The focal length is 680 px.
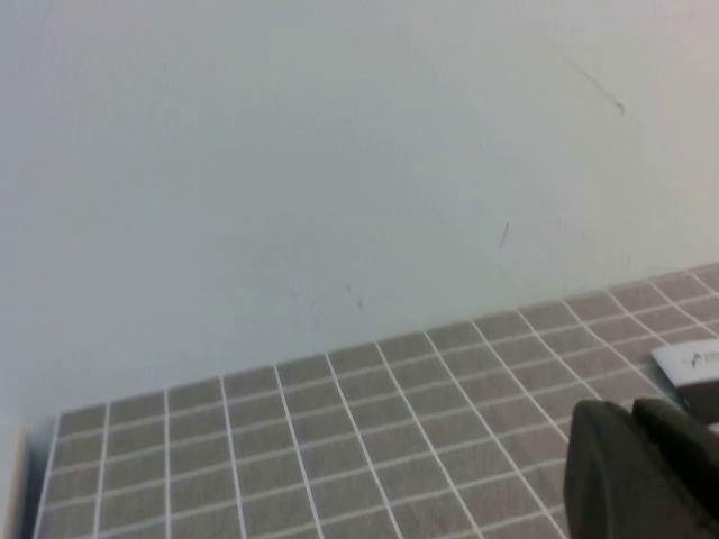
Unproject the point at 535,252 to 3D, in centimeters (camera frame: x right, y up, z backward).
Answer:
(18.4, 2.8, -69.5)

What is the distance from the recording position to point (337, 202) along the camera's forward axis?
598 millimetres

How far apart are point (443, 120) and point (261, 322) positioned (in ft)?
0.808

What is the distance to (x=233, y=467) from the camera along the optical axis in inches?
20.25

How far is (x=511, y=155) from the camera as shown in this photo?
0.633 metres

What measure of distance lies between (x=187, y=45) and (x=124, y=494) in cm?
33.2

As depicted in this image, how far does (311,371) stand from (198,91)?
26.3 centimetres

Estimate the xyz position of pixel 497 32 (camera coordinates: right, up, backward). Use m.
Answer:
(0.118, 0.207, -0.572)

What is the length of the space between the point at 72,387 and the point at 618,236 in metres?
0.558

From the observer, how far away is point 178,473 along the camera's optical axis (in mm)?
514

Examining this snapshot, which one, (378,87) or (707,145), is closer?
(378,87)

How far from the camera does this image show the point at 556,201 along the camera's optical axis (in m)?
0.674

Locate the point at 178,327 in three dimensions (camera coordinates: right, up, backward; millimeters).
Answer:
(-158, -43, -606)

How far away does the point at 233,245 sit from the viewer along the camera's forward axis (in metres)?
0.585

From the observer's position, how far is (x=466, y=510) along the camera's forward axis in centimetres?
45.8

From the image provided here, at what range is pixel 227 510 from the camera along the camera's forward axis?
1.557 feet

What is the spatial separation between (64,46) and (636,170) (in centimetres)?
53.2

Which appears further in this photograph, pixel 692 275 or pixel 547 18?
pixel 692 275

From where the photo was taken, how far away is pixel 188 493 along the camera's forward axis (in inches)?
19.40

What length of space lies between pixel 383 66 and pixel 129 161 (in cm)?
21.5
